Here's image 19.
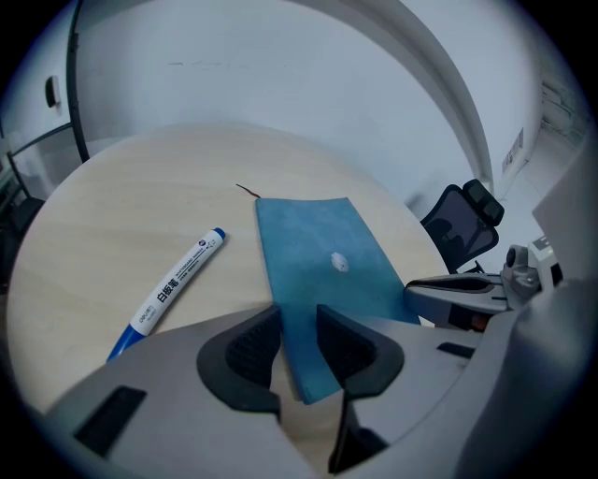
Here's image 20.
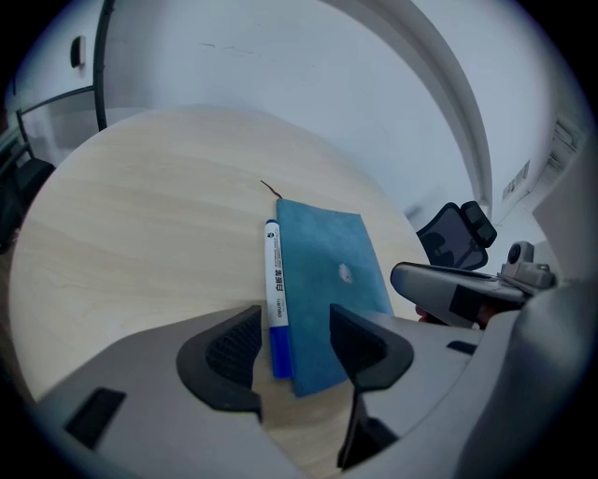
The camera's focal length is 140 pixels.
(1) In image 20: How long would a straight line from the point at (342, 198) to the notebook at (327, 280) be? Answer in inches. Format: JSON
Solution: {"value_in": 8.2}
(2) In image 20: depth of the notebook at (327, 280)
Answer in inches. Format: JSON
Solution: {"value_in": 5.9}
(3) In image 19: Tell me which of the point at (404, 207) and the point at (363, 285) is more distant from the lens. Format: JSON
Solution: {"value": "point at (404, 207)"}
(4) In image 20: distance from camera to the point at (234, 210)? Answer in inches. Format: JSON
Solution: {"value_in": 6.1}
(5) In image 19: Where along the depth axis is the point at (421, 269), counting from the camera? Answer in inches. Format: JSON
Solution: {"value_in": 8.9}
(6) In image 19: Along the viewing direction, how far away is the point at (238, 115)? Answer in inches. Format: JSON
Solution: {"value_in": 18.7}
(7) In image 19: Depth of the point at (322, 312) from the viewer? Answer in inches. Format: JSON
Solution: {"value_in": 4.0}
